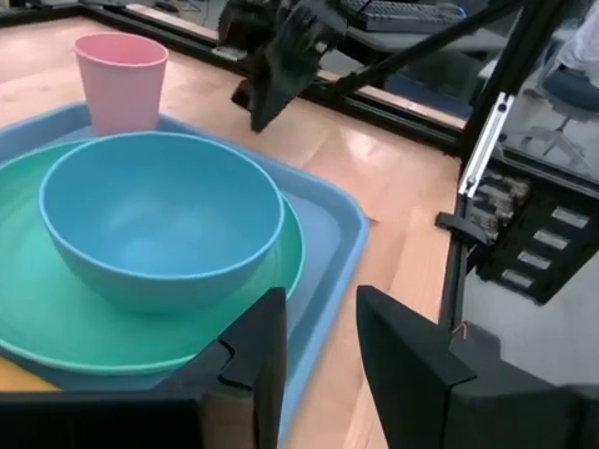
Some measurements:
Tell me which of the surface at <377, 371> and the surface at <285, 265> sits nearer to the lens.
Answer:
the surface at <377, 371>
Which is closer: the surface at <559, 53>, the surface at <471, 168>?
Answer:
the surface at <471, 168>
Determine whether the surface at <206, 171> or the surface at <10, 316> is closer to the camera.
Answer:
the surface at <10, 316>
Can you tell how far the surface at <79, 227> is from the camera? Measure in cm.
Answer:
about 27 cm
For the log: distance between the surface at <377, 371> and the surface at <10, 316>? Measure in cm.
Answer:
about 25 cm
What's the 3D distance the surface at <285, 265> to the surface at <206, 171>? Measure in cm.
Answer:
about 10 cm
